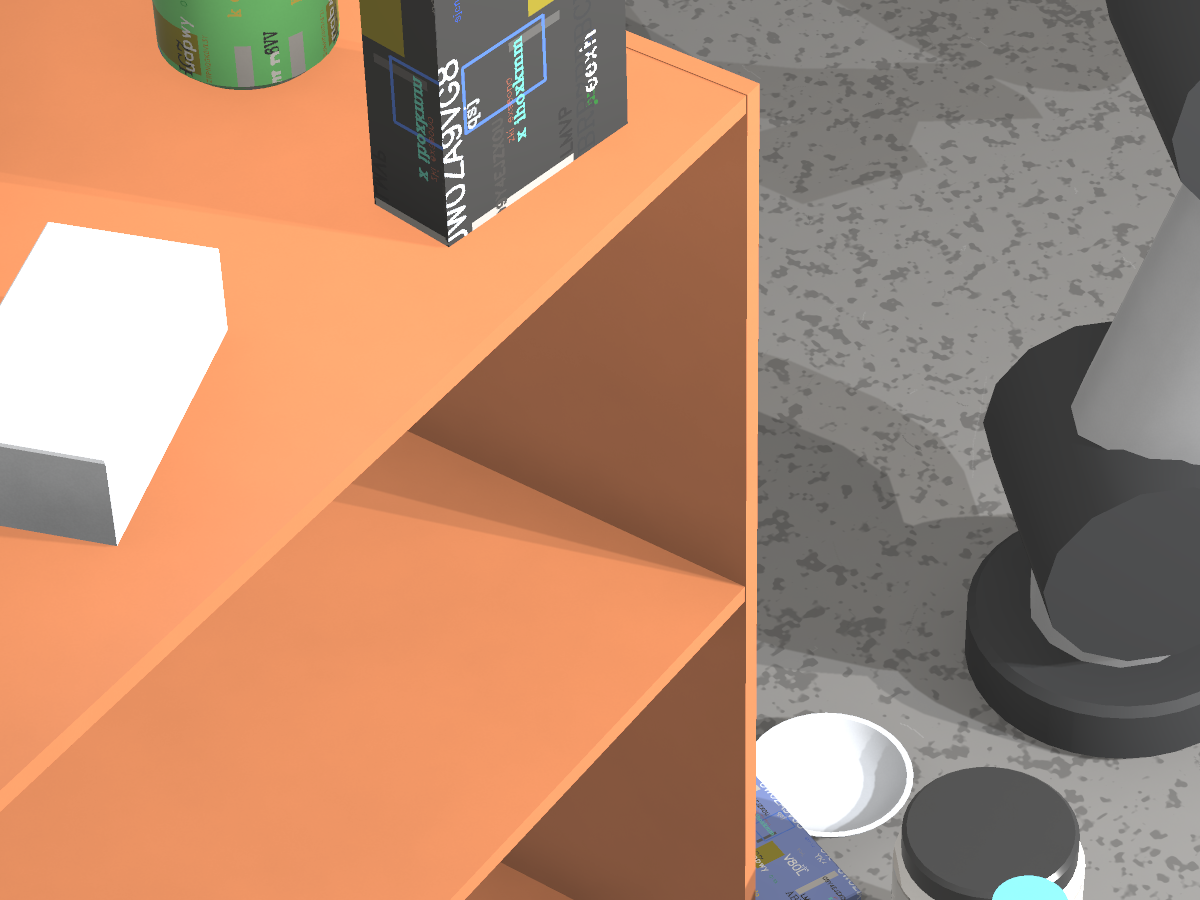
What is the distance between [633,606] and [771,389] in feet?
1.62

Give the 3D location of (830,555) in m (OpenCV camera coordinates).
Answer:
(0.114, 0.052, 2.018)

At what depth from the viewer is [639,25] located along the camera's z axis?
2345 millimetres

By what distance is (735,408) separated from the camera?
1.58 metres

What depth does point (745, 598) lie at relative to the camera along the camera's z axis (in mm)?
1642

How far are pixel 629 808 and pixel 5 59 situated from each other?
47.0 cm

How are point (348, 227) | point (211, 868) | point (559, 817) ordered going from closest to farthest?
point (348, 227) < point (211, 868) < point (559, 817)

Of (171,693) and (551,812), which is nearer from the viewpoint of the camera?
(171,693)

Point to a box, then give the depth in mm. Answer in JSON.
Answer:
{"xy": [99, 373], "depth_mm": 1310}

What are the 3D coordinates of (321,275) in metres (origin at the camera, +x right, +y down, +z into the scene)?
(-0.096, -0.060, 1.402)

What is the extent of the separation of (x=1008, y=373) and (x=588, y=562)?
1.083 ft

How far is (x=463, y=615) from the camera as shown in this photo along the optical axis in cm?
163.0

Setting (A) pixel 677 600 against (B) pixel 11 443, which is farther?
(A) pixel 677 600

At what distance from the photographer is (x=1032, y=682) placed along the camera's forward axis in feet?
6.24

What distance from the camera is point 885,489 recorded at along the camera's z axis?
2.05 metres

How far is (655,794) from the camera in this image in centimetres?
175.9

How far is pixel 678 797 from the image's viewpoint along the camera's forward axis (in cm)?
175.0

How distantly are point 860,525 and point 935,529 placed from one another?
37 millimetres
